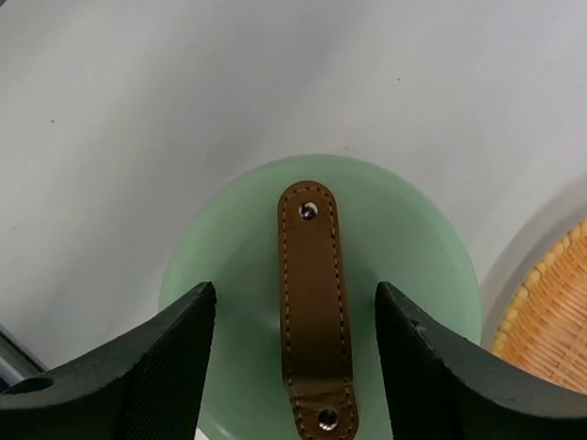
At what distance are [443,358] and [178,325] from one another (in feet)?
0.187

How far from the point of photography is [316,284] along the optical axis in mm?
146

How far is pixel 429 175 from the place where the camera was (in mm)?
322

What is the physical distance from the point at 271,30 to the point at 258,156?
9.2cm

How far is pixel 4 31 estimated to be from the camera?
36.0 cm

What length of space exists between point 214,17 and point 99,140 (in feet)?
0.392

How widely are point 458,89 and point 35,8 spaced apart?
12.32 inches

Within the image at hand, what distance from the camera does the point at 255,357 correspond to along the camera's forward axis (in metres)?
0.158

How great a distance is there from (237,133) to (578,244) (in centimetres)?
22.8

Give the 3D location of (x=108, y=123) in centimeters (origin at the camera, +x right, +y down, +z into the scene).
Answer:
(-13.0, -6.8, 34.5)

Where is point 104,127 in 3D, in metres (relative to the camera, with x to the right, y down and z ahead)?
(-0.133, -0.065, 0.345)

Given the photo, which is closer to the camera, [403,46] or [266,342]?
[266,342]

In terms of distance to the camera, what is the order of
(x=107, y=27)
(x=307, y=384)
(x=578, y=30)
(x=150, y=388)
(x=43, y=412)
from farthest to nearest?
(x=107, y=27) > (x=578, y=30) > (x=307, y=384) > (x=150, y=388) > (x=43, y=412)

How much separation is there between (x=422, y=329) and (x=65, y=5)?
0.369 metres

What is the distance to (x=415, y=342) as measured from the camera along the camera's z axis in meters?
0.101

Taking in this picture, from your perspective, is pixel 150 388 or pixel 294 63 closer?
pixel 150 388

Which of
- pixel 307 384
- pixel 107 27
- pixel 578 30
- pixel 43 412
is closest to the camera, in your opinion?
pixel 43 412

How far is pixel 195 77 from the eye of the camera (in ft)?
1.130

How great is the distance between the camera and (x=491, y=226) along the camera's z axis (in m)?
0.315

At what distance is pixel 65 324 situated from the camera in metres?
0.327

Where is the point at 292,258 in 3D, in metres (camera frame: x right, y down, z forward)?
(0.000, 0.012, 0.148)

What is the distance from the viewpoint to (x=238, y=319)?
160mm
